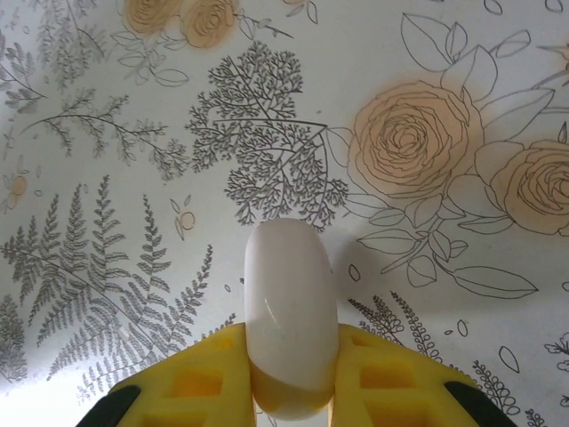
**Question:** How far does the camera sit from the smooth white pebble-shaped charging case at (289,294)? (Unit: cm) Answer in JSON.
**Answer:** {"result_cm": 7.1}

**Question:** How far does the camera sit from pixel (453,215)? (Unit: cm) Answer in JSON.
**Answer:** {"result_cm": 10.4}

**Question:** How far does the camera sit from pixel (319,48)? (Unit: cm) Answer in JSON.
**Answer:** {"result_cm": 13.0}

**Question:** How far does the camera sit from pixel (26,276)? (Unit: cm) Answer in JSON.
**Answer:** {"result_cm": 18.4}

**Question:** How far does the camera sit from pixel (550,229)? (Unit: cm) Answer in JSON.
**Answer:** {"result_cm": 9.4}

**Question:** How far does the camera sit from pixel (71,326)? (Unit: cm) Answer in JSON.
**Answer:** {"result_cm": 16.5}

